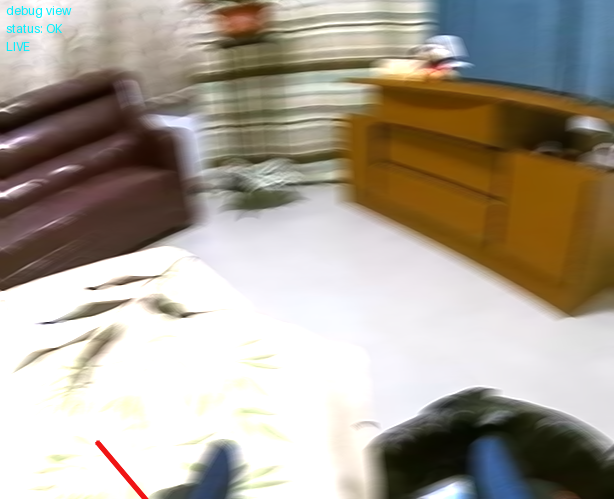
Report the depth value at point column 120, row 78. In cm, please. 219 centimetres
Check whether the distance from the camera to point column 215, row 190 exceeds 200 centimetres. yes
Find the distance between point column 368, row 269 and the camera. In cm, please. 155 centimetres
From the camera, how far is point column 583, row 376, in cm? 92 centimetres
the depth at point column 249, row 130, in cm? 231 centimetres
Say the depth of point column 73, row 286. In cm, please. 41 centimetres
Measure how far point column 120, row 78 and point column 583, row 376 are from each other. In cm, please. 266 centimetres
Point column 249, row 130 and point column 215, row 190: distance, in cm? 46 centimetres
